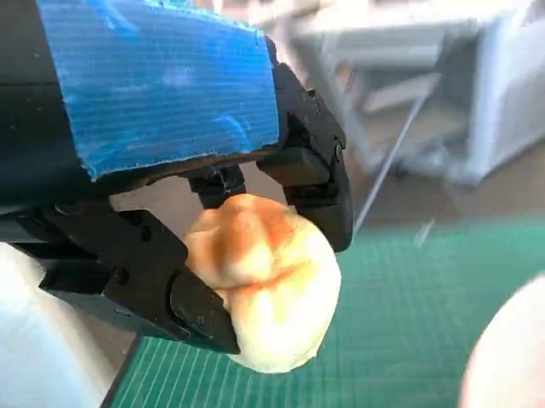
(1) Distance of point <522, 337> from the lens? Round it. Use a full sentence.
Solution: The depth of point <522, 337> is 14 centimetres.
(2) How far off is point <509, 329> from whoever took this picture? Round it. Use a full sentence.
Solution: From the viewpoint of this photo, point <509, 329> is 14 centimetres away.
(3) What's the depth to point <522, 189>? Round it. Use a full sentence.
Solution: The depth of point <522, 189> is 116 centimetres.
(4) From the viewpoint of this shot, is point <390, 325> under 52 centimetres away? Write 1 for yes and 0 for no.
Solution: 1
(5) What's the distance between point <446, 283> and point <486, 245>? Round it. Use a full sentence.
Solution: Point <486, 245> lies at a distance from point <446, 283> of about 6 centimetres.
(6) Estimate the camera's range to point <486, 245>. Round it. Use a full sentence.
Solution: The distance between the lens and point <486, 245> is 29 centimetres.
